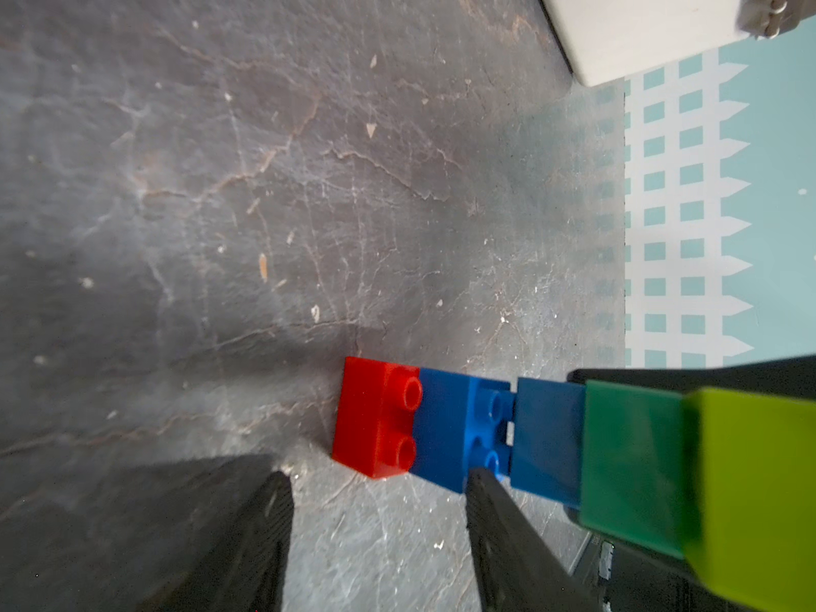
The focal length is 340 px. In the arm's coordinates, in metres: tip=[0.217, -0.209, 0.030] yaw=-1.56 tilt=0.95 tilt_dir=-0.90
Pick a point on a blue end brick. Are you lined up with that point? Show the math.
Blue end brick: at (465, 413)
Going straight down, the gripper lands at: (348, 478)
Error right in the picture ≈ 0.020 m
Error up in the picture ≈ 0.019 m
Picture right, in the arm's axes = (cos(yaw), sin(yaw)) = (cos(-1.56), sin(-1.56)) = (0.011, -1.000)
Picture up, in the arm's axes = (-sin(yaw), cos(yaw)) = (1.000, 0.011)
Move = error right · picture right + error up · picture up = 0.020 · (0.011, -1.000) + 0.019 · (1.000, 0.011) = (0.019, -0.020) m
New position = tip + move = (0.217, -0.209) + (0.019, -0.020) = (0.236, -0.229) m
Length of the move = √(0.019² + (-0.020)²) = 0.028 m
Lined up (within 0.02 m)? 0.028 ≥ 0.02, so no
